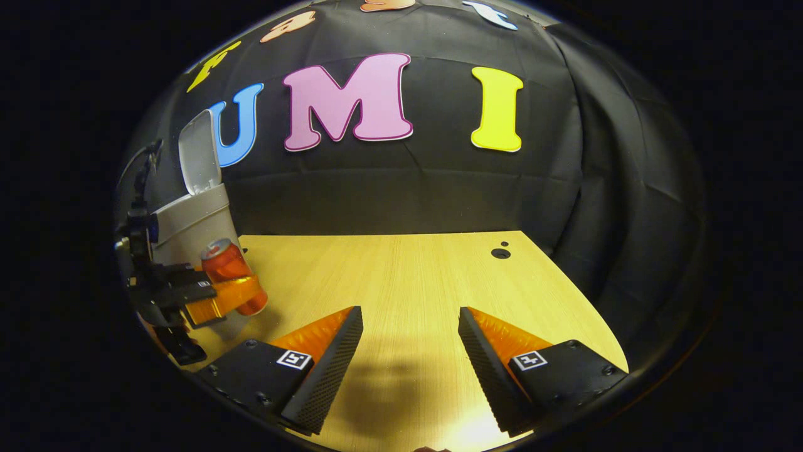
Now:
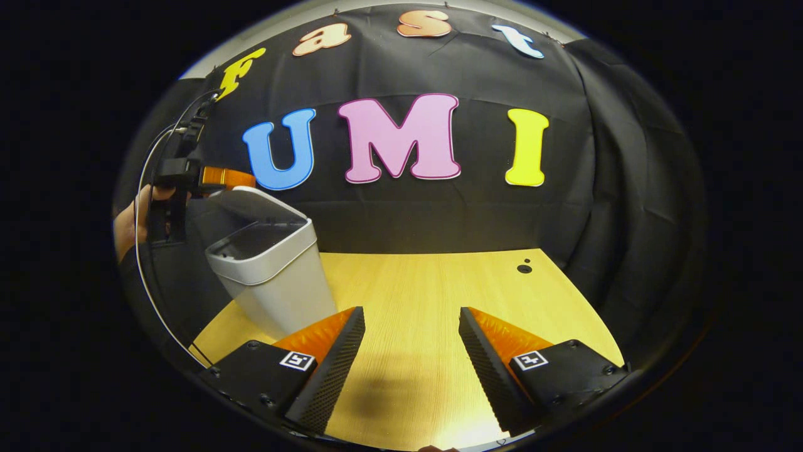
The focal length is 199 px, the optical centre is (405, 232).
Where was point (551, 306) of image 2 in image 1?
[537, 299]
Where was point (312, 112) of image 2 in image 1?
[261, 85]
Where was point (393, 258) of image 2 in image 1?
[340, 240]
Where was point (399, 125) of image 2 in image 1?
[342, 86]
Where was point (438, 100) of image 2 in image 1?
[387, 59]
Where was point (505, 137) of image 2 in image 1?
[469, 95]
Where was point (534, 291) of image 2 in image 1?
[515, 280]
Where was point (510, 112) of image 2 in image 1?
[475, 69]
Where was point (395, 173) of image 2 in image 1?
[336, 136]
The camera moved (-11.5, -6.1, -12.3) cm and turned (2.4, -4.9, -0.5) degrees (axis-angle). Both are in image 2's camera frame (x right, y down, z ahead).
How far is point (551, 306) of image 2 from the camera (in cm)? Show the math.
Same point in image 1: (537, 299)
Lens distortion: too large to triangulate
Estimated depth ≈ 46.2 cm
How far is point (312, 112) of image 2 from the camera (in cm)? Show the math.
Same point in image 1: (261, 85)
Lens distortion: too large to triangulate
Estimated depth ≈ 50.5 cm
